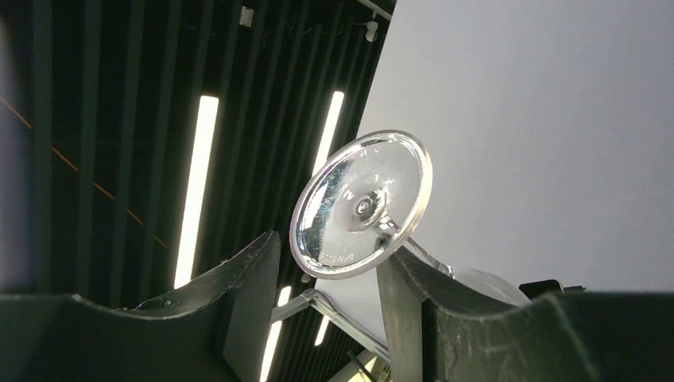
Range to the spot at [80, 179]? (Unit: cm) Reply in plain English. The z-distance from the camera to the spot at [80, 179] is 138.3 cm.
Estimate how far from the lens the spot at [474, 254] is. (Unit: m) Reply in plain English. Seen from the camera, the spot at [474, 254] lies at a depth of 0.767 m.
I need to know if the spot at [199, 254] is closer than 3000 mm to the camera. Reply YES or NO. YES
